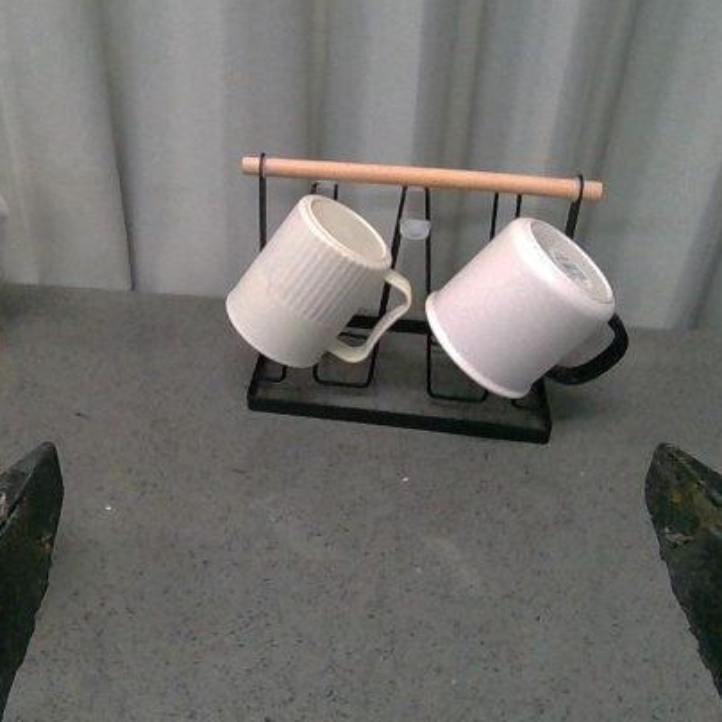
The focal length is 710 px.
Question: Robot, is the cup at <326, 261> under 0.16 m from your finger tips? (yes/no)
Answer: no

